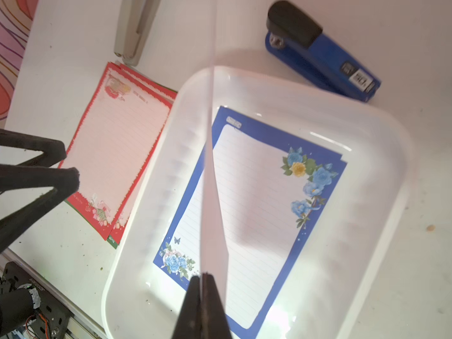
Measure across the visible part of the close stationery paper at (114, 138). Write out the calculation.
Actual size ≈ 26.8 cm
Endpoints: (84, 217), (139, 74)
Size in the image = √((139 - 84)² + (217 - 74)²) = 153 px
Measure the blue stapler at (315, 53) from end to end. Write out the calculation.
Actual size ≈ 14.5 cm
Endpoints: (267, 18), (373, 95)
Size in the image = √((373 - 267)² + (95 - 18)²) = 131 px
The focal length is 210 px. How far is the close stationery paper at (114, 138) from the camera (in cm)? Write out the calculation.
Distance from the camera = focal length · actual size / size in the image = 210 · 26.8 / 153 = 36.8 cm
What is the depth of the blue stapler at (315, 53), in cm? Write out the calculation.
Distance from the camera = focal length · actual size / size in the image = 210 · 14.5 / 131 = 23.2 cm
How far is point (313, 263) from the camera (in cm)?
26.2
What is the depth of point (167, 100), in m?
0.36
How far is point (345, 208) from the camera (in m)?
0.26
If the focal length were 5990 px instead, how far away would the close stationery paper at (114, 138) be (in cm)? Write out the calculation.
Distance from the camera = focal length · actual size / size in the image = 5990 · 26.8 / 153 = 1049.2 cm
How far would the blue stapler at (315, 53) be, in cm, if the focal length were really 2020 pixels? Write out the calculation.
Distance from the camera = focal length · actual size / size in the image = 2020 · 14.5 / 131 = 223.6 cm
